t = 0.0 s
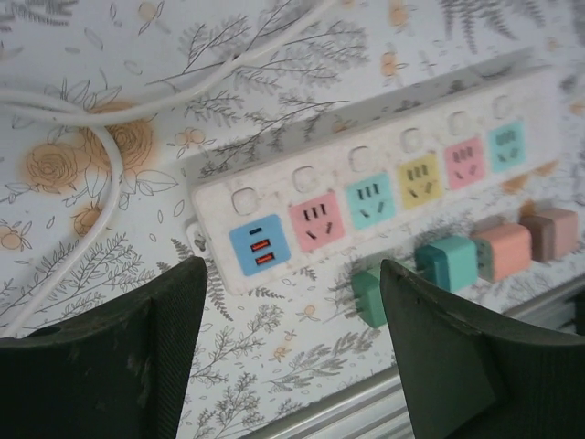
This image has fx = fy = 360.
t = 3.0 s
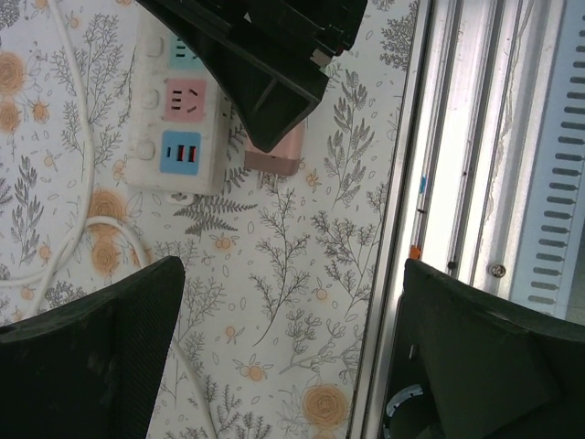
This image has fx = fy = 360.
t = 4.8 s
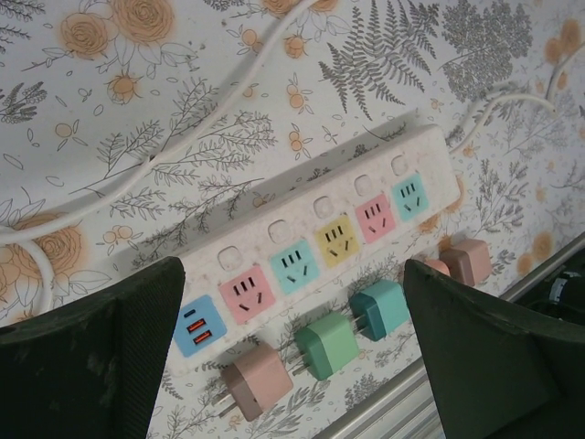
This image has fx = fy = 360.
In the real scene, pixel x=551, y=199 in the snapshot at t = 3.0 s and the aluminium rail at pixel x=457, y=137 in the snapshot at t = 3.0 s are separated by 3.3 in, point to point.
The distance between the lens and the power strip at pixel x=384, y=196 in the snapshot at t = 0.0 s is 10.1 in.
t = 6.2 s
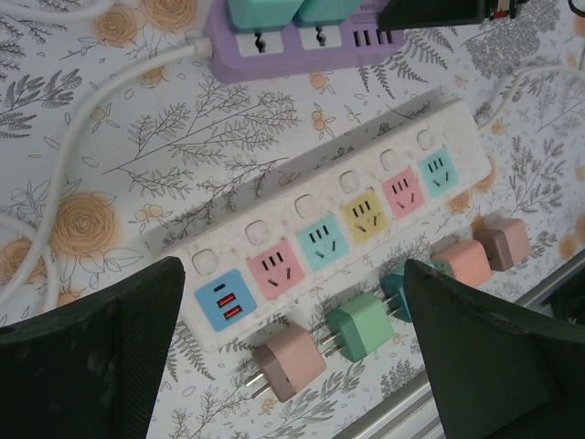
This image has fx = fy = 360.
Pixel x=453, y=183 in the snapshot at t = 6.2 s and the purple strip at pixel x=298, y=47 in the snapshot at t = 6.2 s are 7.0 in apart.
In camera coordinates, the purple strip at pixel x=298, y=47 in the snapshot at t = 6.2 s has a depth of 10.3 in.
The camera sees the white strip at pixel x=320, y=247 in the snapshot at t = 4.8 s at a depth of 11.3 in.
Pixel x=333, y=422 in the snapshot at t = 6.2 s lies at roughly 12.4 in from the camera.
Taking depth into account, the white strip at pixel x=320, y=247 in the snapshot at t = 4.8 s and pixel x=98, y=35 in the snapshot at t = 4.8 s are 8.5 in apart.
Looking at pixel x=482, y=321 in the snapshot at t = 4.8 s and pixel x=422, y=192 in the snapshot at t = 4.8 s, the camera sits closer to pixel x=482, y=321 in the snapshot at t = 4.8 s.
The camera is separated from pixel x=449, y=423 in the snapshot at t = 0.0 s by 3.3 in.
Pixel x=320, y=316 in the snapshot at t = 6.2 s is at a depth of 12.2 in.
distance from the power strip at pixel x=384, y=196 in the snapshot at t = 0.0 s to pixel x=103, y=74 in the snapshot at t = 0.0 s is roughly 7.8 in
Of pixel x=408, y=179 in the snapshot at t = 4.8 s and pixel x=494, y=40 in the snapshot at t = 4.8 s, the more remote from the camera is pixel x=494, y=40 in the snapshot at t = 4.8 s.
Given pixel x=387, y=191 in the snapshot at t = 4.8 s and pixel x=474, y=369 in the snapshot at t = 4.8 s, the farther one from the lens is pixel x=387, y=191 in the snapshot at t = 4.8 s.
